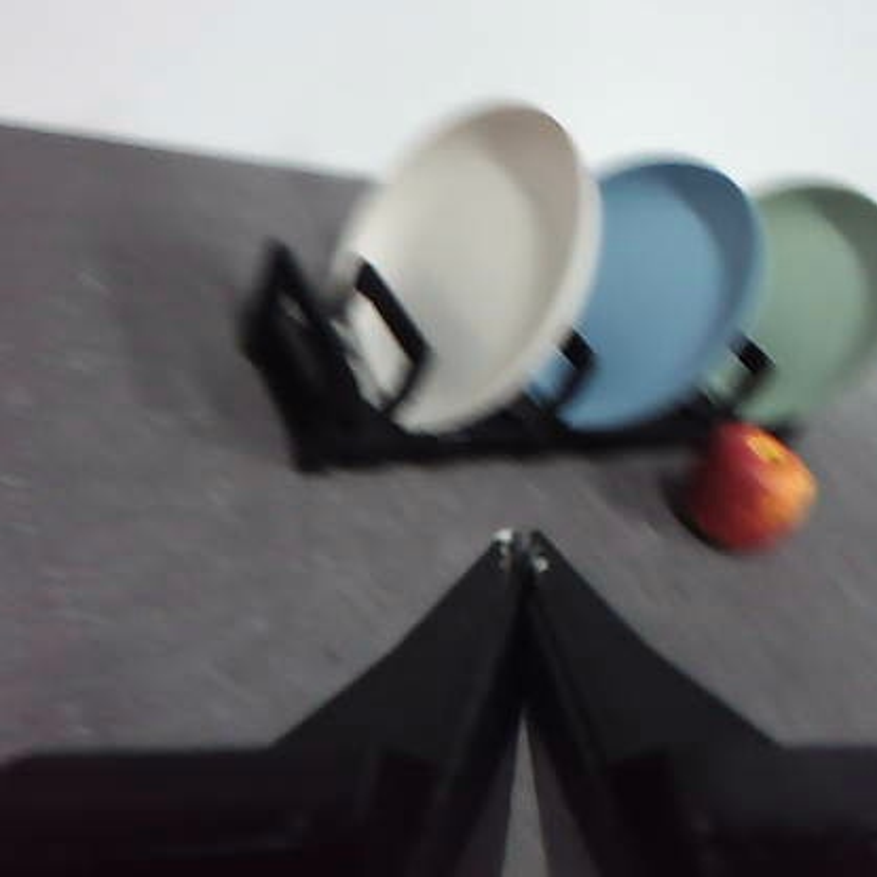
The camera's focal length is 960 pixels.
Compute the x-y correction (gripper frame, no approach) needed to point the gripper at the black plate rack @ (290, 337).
left 13.3 cm / down 10.4 cm
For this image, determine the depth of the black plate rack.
roughly 55.4 cm
